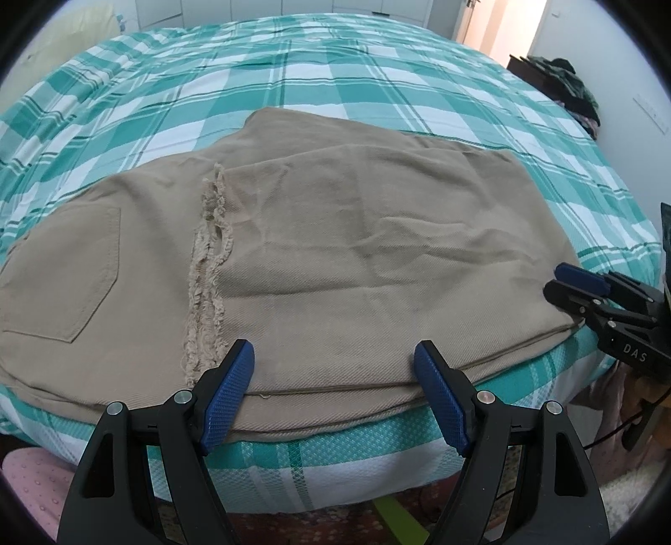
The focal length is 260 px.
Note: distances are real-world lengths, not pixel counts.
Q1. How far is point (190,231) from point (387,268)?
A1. 131 mm

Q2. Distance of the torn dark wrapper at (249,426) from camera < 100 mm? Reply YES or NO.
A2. not in view

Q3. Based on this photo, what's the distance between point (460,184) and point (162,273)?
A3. 241 mm

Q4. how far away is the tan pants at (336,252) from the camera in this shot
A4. 153 mm

